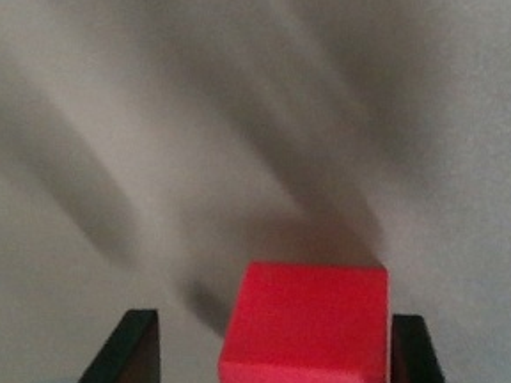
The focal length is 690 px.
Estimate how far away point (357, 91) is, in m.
0.14
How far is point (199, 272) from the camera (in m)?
0.16
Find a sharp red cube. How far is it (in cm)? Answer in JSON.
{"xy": [304, 362], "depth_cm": 13.2}
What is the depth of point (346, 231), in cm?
15.5
